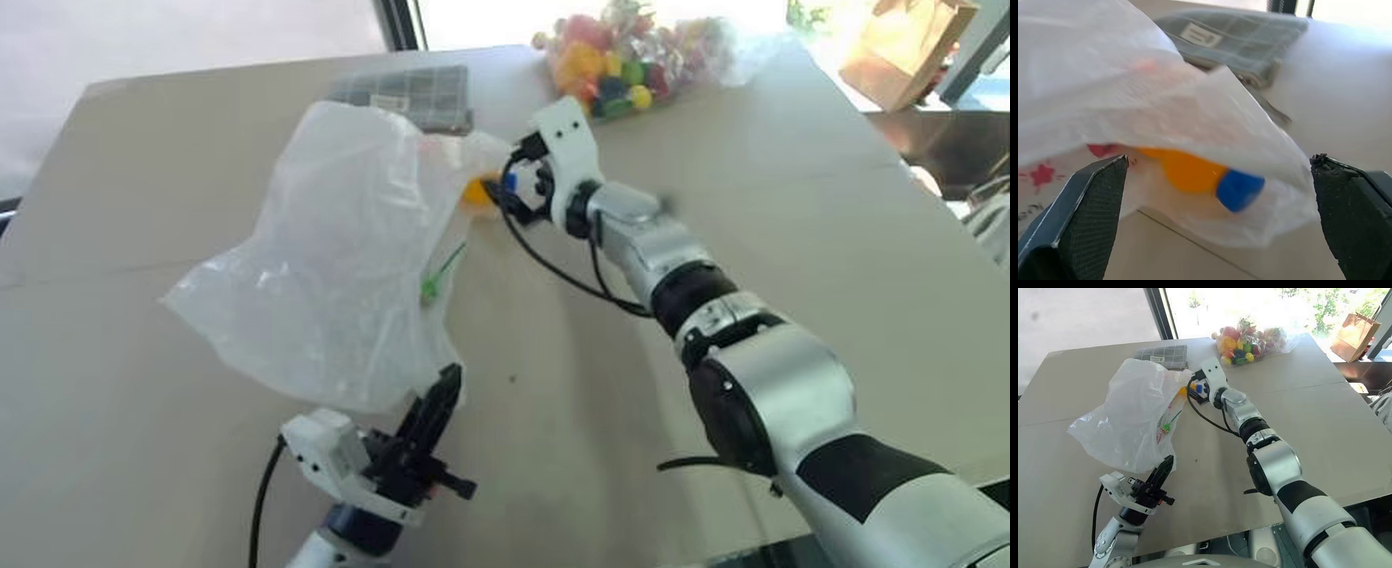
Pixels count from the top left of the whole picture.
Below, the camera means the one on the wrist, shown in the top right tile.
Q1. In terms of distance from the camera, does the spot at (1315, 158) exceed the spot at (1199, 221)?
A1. no

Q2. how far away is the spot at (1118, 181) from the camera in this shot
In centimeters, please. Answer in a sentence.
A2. From where the picture was taken, the spot at (1118, 181) is about 9.0 centimetres away.

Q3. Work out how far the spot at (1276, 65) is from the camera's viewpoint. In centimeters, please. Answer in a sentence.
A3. Judging by eye, the spot at (1276, 65) is 27.2 centimetres from the camera.

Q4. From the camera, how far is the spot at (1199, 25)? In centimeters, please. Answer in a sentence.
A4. The spot at (1199, 25) is at a depth of 33.4 centimetres.

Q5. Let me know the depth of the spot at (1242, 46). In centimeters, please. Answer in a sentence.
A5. The image puts the spot at (1242, 46) at a depth of 30.0 centimetres.

